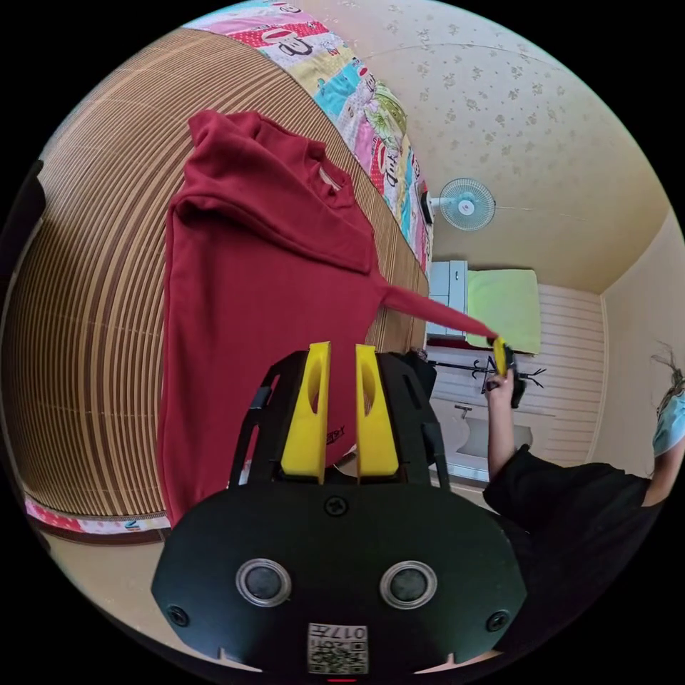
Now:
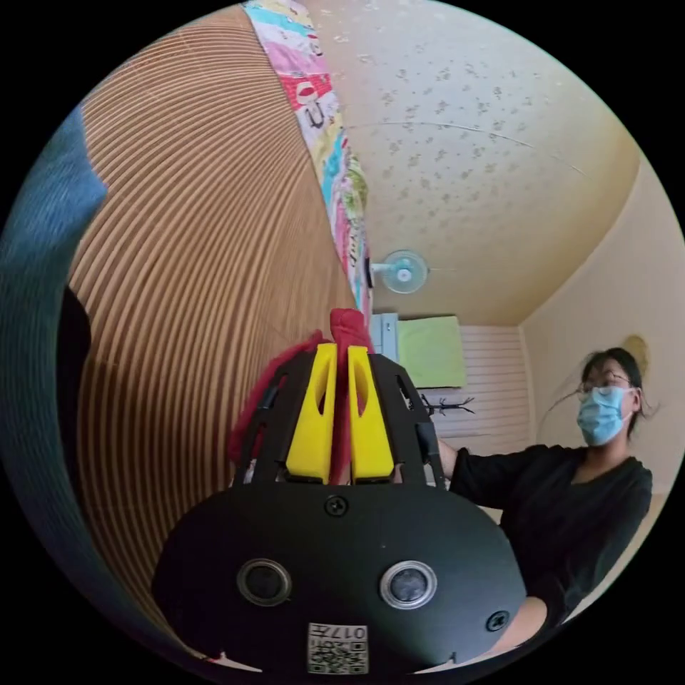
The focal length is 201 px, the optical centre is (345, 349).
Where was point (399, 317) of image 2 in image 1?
[470, 266]
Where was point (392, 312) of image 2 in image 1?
[461, 260]
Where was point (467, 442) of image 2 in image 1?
[531, 420]
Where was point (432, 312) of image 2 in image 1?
[506, 262]
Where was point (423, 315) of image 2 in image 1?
[497, 266]
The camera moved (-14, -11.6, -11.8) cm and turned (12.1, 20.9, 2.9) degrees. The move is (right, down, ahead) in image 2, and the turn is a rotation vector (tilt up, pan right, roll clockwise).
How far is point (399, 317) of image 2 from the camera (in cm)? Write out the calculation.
Same point in image 1: (470, 266)
Lens distortion: too large to triangulate
Depth by eye ≈ 280.1 cm
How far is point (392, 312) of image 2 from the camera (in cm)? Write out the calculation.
Same point in image 1: (461, 260)
Lens distortion: too large to triangulate
Depth by eye ≈ 269.0 cm
